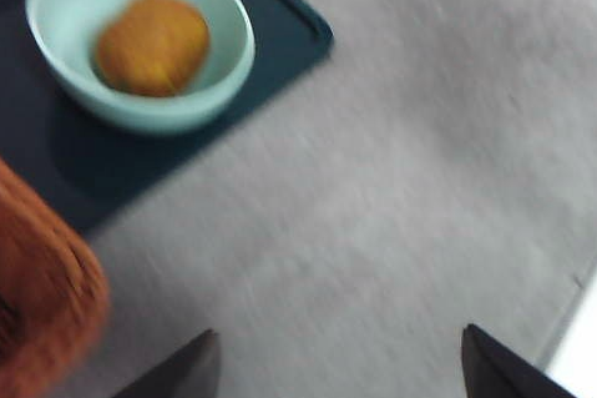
### Tell me the sideways distance I'd have to cover to line up with the orange-brown fruit.
A: left: 11 cm
B: right: 11 cm
A

### From the wrist camera's point of view, how high or low is the orange-brown fruit relative to the gripper's aim?
A: down: 5 cm
B: up: 5 cm
B

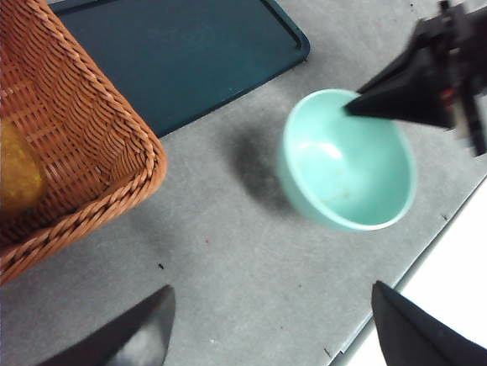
### Tell me the sideways distance I'd have to cover to line up with the golden oval fruit at [17, 173].
A: right: 17 cm
B: left: 17 cm
B

### From the wrist camera's point of view, how high or low is the wicker basket at [75, 127] relative to the gripper's aim? A rough figure will do.
Up: 2 cm.

